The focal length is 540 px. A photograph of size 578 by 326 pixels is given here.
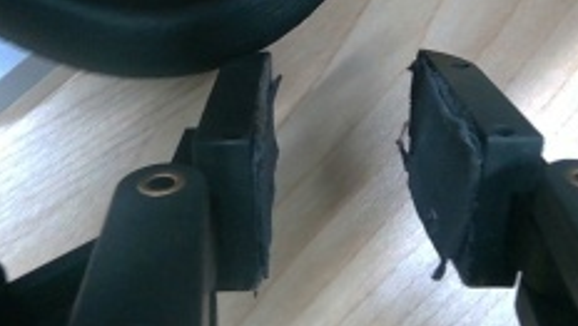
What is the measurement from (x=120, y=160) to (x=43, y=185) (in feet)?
0.06

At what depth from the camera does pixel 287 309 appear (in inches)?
5.10

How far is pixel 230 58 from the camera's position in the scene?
0.10 meters

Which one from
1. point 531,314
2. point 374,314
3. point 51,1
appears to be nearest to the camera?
point 531,314

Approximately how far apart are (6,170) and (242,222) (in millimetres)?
83

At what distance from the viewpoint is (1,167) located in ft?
0.43

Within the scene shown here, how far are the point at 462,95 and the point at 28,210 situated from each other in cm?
10.3

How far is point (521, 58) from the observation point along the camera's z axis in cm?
13.1

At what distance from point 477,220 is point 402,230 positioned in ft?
0.18

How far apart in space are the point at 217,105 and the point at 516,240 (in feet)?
0.15

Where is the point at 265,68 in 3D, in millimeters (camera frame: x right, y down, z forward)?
(-4, -17, 95)

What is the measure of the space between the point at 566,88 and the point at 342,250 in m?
0.07

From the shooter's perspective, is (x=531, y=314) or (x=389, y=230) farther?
(x=389, y=230)

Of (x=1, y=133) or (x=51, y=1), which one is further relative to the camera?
(x=1, y=133)

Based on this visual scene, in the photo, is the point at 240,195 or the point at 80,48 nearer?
the point at 240,195

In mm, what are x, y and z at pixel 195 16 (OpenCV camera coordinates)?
(-17, -27, 97)

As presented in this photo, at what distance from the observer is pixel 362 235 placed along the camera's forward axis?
5.11 inches

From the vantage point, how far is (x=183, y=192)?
0.07 meters

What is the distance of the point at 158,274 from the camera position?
0.06m

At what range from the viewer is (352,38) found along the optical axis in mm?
131

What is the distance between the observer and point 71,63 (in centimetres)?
10.3

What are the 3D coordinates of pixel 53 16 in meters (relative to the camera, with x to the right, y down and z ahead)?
(-0.042, -0.027, 0.097)

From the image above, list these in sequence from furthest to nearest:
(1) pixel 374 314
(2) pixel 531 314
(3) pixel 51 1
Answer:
(1) pixel 374 314
(3) pixel 51 1
(2) pixel 531 314
